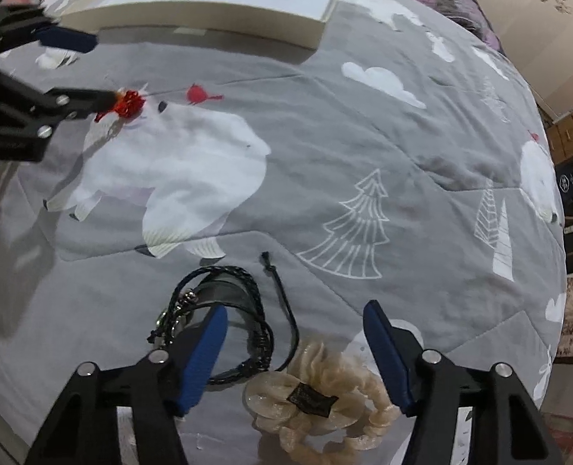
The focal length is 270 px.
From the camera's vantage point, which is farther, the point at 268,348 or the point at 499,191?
the point at 499,191

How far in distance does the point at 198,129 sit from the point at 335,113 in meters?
0.099

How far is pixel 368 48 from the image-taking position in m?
0.207

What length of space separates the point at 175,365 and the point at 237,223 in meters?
0.097

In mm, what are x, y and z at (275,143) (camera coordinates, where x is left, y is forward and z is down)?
(8, 168, -59)

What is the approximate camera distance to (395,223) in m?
0.167

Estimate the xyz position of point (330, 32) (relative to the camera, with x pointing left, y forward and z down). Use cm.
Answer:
(-4.2, 20.6, -19.9)

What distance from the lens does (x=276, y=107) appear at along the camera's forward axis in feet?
0.574

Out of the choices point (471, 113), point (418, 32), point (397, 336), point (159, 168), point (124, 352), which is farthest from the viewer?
point (418, 32)

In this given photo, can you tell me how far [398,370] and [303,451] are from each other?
80mm

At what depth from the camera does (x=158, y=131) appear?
0.522 ft

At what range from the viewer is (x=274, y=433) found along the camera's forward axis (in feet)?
0.393

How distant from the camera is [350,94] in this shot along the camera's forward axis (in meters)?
0.188

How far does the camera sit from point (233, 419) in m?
0.127

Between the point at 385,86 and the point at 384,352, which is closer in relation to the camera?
the point at 384,352

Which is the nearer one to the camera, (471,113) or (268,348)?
(268,348)

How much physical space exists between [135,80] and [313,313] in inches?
8.81

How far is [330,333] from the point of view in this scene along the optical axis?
0.479 feet

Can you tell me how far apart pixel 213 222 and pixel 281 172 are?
0.052 metres

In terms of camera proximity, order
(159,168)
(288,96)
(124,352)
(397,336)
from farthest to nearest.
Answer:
(288,96), (159,168), (124,352), (397,336)

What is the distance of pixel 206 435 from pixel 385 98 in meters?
0.281

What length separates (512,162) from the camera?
0.666 ft

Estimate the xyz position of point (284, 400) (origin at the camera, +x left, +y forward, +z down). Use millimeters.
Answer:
(1, 124, 92)
